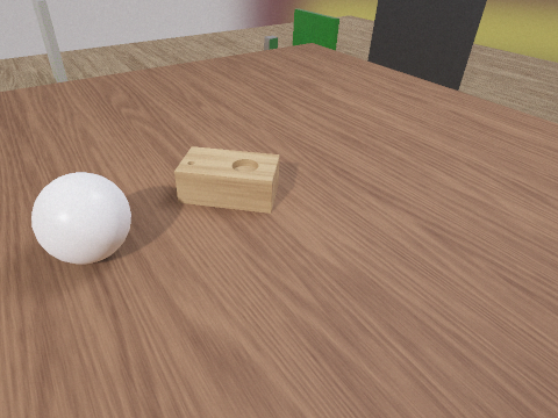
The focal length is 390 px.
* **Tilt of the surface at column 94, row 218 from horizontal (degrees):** 61 deg
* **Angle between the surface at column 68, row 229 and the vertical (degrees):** 24 deg
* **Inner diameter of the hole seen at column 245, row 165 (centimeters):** 2.0 cm
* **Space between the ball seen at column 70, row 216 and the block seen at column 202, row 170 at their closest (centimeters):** 4.7 cm
